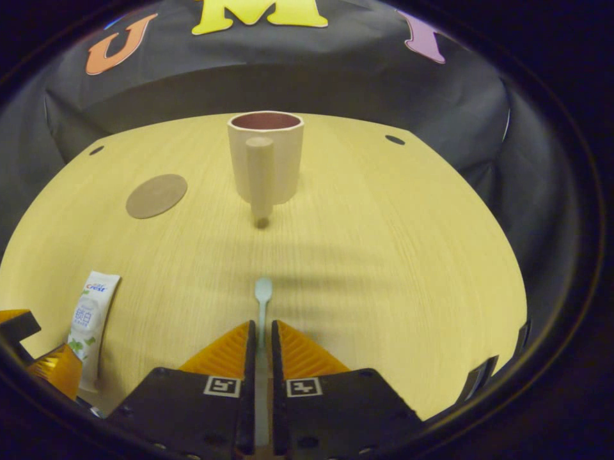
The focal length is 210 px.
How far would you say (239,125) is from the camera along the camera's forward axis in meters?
0.189

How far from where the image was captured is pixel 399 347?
5.43 inches

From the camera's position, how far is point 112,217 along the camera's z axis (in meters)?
0.175

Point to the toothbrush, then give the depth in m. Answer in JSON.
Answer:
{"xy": [263, 297], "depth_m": 0.150}

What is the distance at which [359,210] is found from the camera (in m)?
0.240

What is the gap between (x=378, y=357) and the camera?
131 mm

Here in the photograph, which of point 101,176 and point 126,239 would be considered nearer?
point 126,239

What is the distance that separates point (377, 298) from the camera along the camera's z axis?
0.552 feet

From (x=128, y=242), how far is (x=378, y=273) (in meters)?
0.264

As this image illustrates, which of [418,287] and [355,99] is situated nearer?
[418,287]

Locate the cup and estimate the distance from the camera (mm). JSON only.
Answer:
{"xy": [265, 156], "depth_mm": 134}

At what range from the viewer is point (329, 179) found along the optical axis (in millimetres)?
274

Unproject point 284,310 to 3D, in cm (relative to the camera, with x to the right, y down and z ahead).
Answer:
(-1.6, 7.2, 15.0)

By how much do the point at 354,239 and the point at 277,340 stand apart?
137mm

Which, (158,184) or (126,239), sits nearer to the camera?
(126,239)

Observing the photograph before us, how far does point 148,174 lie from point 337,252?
305 mm

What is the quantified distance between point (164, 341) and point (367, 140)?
0.505 meters

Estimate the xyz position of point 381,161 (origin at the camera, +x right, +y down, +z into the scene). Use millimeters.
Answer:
(142, -141, 341)

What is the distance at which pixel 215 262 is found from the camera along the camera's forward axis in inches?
6.56
